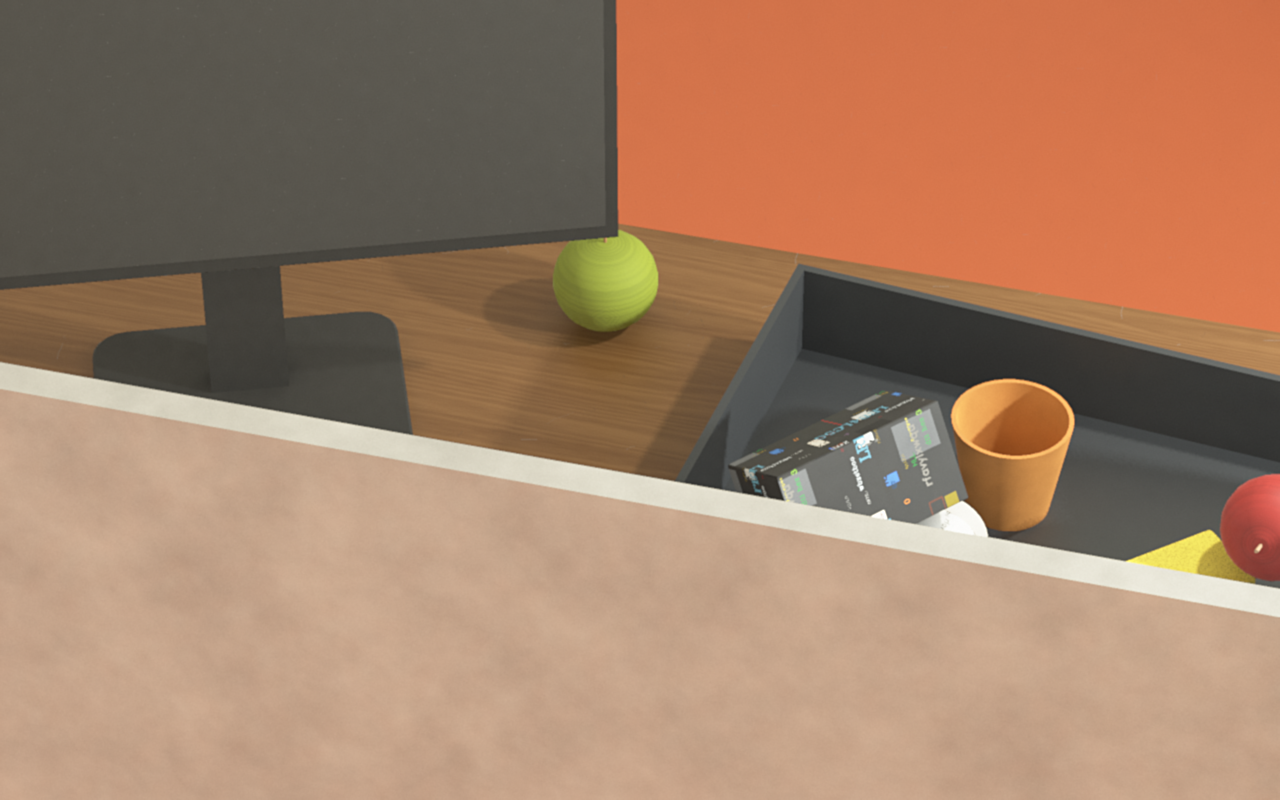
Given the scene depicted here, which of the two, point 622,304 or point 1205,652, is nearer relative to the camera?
point 1205,652

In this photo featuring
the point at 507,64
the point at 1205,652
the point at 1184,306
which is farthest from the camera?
the point at 1184,306

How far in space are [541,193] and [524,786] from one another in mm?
724

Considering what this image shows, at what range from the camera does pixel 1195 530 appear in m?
2.876

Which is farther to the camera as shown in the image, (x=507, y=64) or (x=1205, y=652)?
(x=507, y=64)

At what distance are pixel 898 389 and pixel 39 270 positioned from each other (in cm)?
61.2

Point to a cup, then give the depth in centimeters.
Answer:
(1011,450), 290.6 centimeters

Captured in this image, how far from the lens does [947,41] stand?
465.5 centimetres

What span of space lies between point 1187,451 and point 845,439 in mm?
321

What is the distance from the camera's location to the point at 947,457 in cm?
276.2

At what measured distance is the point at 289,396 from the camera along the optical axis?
2977mm

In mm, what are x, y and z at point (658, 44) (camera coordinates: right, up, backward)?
(20, 394, -4652)

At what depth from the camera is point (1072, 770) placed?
2.142m

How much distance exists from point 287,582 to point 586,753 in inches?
7.21

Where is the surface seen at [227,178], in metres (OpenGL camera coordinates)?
(-0.280, 0.150, -2.848)

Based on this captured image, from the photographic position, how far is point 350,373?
2996 millimetres

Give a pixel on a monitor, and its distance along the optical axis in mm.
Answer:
(293, 167), 2850 mm

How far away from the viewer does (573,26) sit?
9.207 feet

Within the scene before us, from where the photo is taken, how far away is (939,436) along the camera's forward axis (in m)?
2.758
